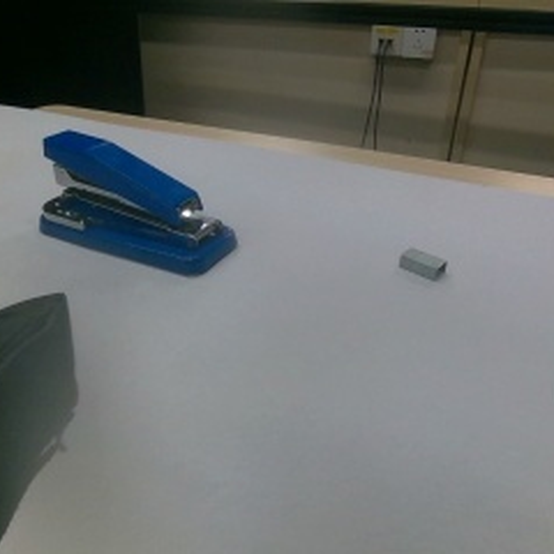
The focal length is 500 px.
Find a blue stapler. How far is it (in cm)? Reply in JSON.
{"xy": [125, 211], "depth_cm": 31.1}
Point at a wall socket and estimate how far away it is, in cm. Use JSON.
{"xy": [412, 40], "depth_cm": 134.4}
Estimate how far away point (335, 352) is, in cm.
23.3
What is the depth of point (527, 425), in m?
0.196
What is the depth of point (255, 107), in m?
1.599
